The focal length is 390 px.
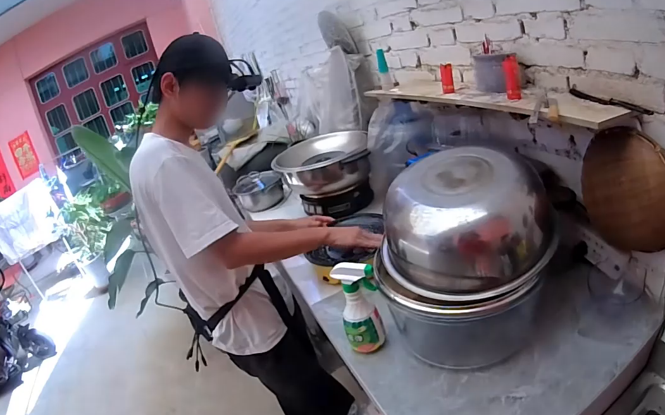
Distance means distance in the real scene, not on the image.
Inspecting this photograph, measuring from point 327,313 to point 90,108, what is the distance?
7942 mm

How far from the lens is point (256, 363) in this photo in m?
1.04

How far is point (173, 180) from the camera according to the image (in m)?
0.79

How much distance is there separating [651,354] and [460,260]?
1.975ft

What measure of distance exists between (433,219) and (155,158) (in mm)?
606

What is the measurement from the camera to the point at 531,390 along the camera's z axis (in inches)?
22.02

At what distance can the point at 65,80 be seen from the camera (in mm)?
6122

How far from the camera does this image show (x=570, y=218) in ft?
2.60

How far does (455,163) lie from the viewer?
67.6 centimetres

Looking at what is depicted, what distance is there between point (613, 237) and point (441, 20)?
0.76m

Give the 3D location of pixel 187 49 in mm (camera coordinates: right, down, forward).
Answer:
(-358, -407, 872)

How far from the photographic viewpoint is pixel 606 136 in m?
0.64

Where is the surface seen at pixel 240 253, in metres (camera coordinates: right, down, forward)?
(-0.212, 0.104, 0.878)

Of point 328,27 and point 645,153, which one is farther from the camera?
point 328,27

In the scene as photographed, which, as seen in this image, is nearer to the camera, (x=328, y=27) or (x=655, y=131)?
(x=655, y=131)

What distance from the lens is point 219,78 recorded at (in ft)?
3.04

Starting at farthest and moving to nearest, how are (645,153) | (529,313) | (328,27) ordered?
(328,27), (529,313), (645,153)

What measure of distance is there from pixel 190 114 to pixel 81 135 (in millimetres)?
1097

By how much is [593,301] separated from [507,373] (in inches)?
10.67

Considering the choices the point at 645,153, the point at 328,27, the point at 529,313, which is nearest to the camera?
the point at 645,153

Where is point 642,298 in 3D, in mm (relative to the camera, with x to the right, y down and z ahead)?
(690, 176, 639)

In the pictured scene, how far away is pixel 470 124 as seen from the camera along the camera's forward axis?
0.92 m
